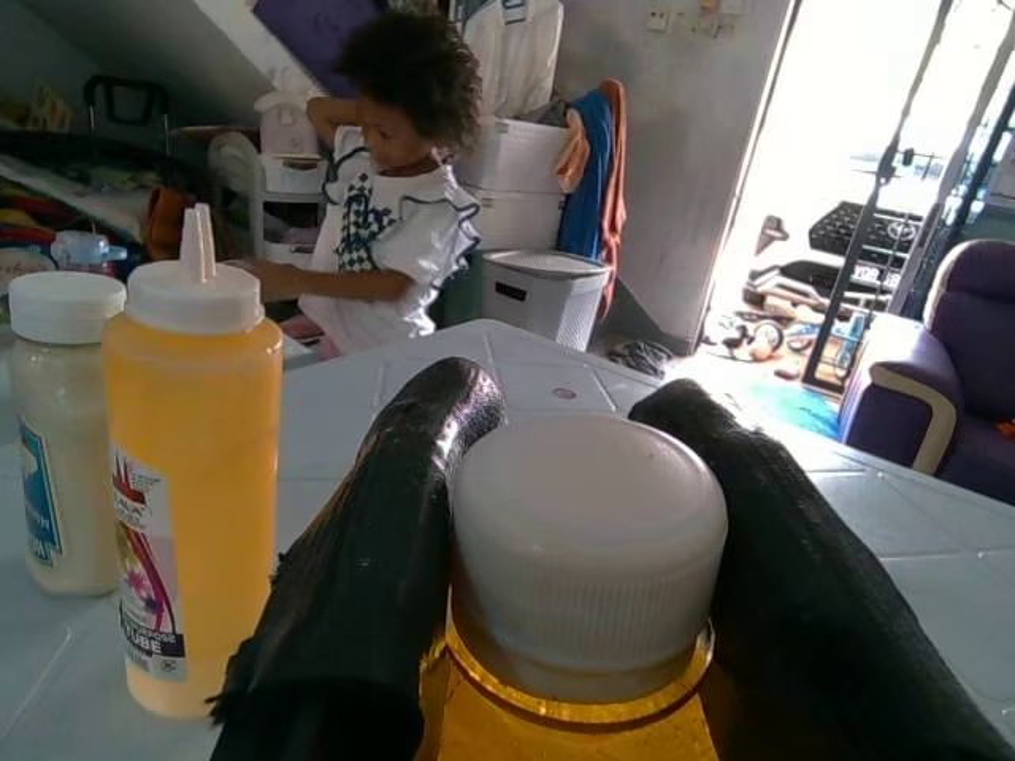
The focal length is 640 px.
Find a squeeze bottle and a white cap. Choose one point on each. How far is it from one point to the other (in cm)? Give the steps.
Squeeze bottle: at (192, 355), depth ≈ 18.4 cm
White cap: at (590, 519), depth ≈ 6.2 cm
Offset in the image plane ≈ 10.0 cm
Depth offset = 18.4 - 6.2 = 12.2 cm
Straight-line distance = √(offset in the image plane² + depth offset²) = √(10.0² + 12.2²) = 15.8 cm
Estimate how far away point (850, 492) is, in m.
0.513
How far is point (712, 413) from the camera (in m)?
0.080
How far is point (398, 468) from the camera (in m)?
0.065
